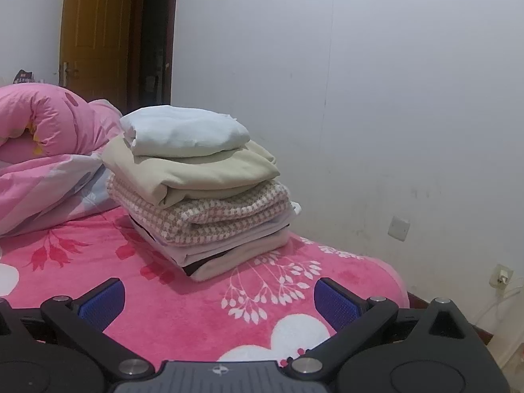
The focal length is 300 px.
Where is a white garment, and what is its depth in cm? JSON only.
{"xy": [162, 131], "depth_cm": 40.4}
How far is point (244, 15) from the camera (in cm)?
131.3
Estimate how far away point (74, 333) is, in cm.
6.7
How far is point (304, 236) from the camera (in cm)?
141.0
